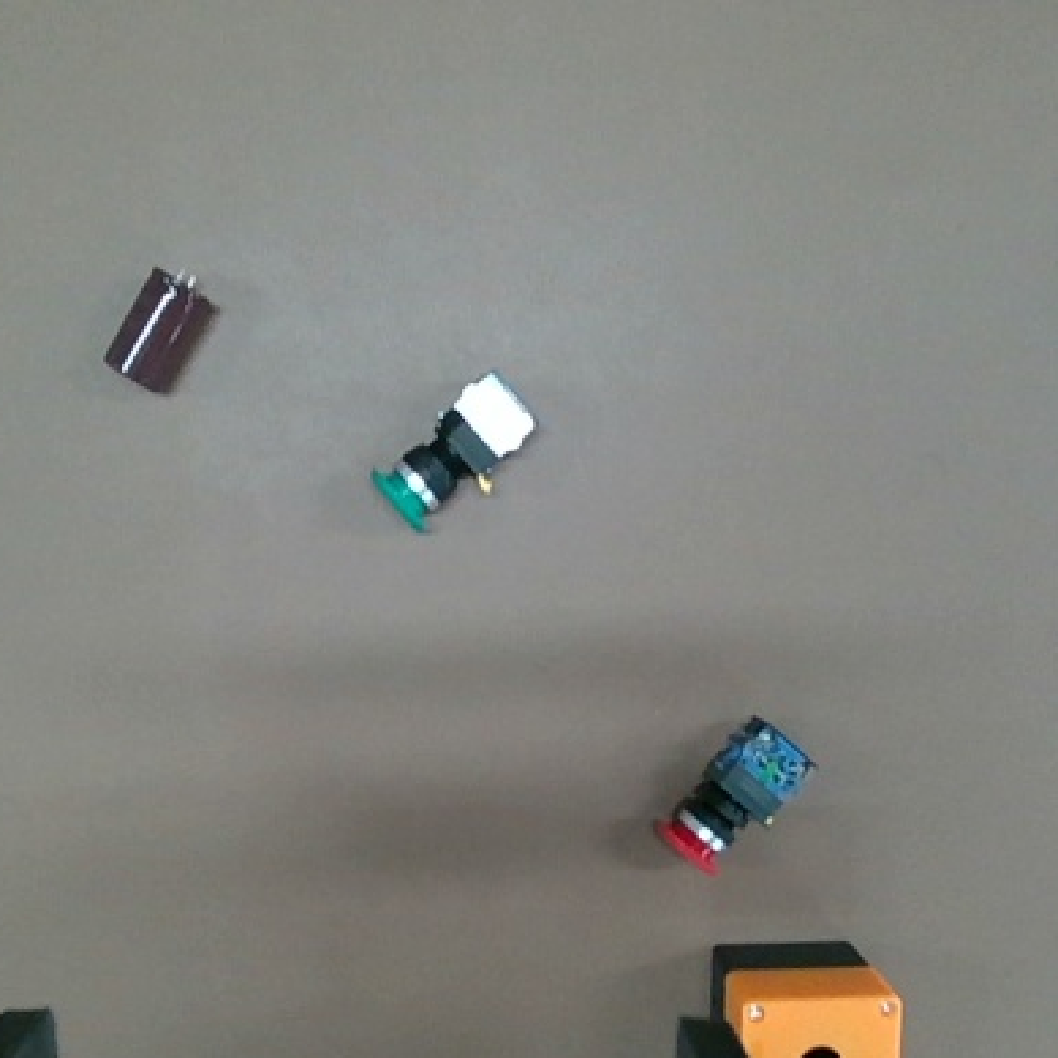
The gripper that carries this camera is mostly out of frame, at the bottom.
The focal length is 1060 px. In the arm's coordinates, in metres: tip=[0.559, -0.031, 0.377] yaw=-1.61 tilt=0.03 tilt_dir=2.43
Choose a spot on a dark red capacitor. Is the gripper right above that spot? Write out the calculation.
Dark red capacitor: pixel (169, 314)
Where the gripper would land: (431, 668)
Error right in the picture ≈ -0.119 m
Error up in the picture ≈ 0.173 m
Picture right, in the arm's axes = (cos(yaw), sin(yaw)) = (cos(-1.61), sin(-1.61)) = (-0.039, -0.999)
Picture up, in the arm's axes = (-sin(yaw), cos(yaw)) = (0.999, -0.039)
Move = error right × picture right + error up × picture up = -0.119 × (-0.039, -0.999) + 0.173 × (0.999, -0.039) = (0.177, 0.112) m
Goal = tip + move = (0.559, -0.031) + (0.177, 0.112) = (0.736, 0.081) m
Length of the move = √(0.177² + 0.112²) = 0.209 m
Lined up (within 0.02 m)? 0.209 ≥ 0.02, so no
